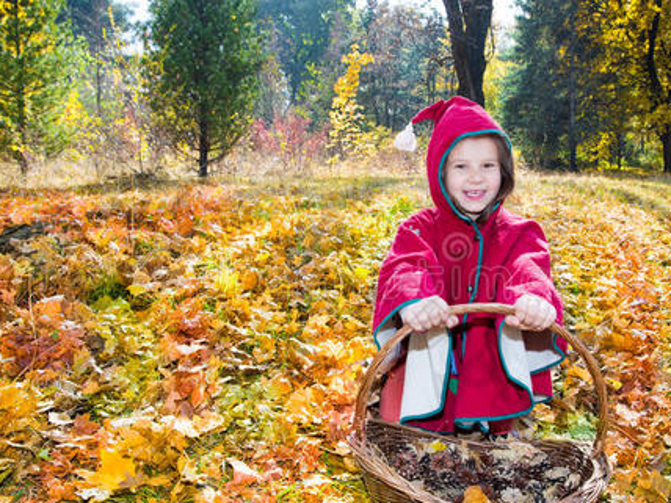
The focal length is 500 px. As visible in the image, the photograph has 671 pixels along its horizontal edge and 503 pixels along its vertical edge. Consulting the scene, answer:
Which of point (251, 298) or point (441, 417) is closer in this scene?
point (441, 417)

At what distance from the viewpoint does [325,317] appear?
3257mm

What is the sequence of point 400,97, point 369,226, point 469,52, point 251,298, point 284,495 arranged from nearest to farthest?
1. point 284,495
2. point 251,298
3. point 369,226
4. point 469,52
5. point 400,97

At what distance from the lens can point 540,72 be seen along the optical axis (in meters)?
21.2

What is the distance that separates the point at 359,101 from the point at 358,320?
26648 millimetres

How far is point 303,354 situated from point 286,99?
36.4 metres

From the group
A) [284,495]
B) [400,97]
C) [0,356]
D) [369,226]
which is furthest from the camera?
[400,97]

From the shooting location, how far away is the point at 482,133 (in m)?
2.16

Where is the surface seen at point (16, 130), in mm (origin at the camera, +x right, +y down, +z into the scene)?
(-6374, -2417, 10708)

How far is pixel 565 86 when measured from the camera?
20557mm

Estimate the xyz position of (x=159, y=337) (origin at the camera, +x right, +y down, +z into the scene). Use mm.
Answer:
(-1016, 504, 2979)

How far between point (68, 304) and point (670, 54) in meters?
22.3

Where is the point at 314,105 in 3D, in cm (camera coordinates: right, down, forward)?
(-124, -908, 3148)

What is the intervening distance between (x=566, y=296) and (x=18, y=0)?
11.6m

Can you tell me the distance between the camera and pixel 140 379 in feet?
8.65

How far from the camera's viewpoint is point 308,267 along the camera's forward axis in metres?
3.91

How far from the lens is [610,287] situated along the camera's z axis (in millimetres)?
3948

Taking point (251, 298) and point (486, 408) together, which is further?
point (251, 298)

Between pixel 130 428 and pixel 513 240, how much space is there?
1866 millimetres

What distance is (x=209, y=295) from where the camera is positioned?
3404 millimetres

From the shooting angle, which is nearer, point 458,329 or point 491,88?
point 458,329

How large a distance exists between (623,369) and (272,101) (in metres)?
26.7

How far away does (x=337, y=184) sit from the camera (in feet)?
27.3
